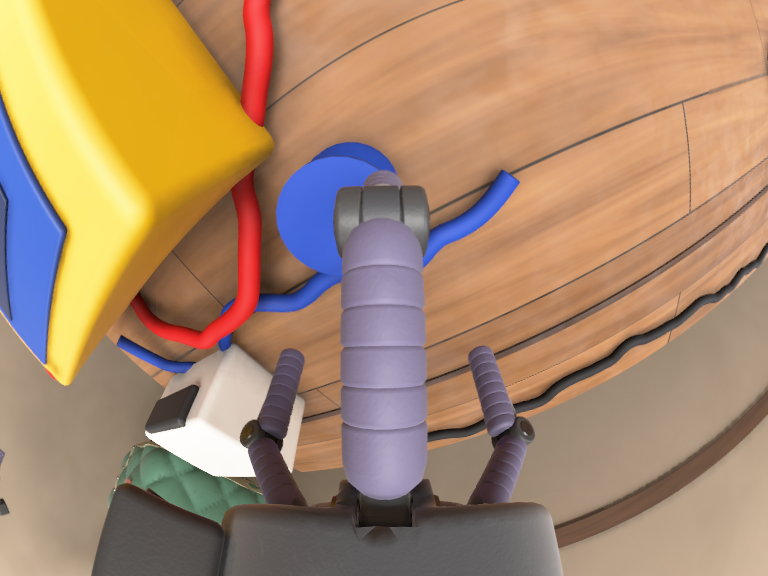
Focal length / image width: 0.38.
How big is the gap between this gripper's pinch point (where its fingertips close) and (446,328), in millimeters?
161

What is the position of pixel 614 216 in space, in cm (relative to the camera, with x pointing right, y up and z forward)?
(21.3, 6.6, 20.3)

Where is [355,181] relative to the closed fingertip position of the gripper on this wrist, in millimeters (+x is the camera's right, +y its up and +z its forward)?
(-15, 63, 2)

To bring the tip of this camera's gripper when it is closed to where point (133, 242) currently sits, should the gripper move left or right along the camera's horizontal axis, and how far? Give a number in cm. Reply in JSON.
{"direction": "left", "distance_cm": 8.6}

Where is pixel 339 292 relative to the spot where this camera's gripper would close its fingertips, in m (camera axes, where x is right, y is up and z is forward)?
(-0.040, 0.008, 0.121)

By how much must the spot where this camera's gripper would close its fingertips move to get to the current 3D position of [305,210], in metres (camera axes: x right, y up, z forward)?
(-0.041, 0.052, 0.010)

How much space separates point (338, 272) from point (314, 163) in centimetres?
6.3

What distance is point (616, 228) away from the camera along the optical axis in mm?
210

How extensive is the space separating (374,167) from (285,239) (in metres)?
0.06

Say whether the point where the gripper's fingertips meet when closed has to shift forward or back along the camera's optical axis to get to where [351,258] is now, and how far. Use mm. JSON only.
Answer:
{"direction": "back", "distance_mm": 87}

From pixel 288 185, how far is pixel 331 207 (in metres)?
0.03

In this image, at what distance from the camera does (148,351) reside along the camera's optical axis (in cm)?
28.1

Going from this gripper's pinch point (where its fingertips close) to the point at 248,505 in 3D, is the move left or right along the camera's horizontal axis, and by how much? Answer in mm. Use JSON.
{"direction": "left", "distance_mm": 26}

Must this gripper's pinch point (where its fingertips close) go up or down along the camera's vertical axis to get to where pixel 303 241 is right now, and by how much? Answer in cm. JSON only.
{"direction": "up", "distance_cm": 3.7}

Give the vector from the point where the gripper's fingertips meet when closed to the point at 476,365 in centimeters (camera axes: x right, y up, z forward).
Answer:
(4.5, -2.7, 0.4)

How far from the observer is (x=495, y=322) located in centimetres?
27.5

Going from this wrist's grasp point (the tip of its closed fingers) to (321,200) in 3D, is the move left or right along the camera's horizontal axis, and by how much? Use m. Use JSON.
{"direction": "left", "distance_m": 0.032}

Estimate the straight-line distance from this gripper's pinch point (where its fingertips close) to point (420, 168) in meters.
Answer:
0.12

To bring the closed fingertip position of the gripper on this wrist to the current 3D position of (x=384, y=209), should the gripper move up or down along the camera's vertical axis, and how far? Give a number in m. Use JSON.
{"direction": "up", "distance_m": 0.024}

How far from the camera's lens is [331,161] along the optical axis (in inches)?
5.04
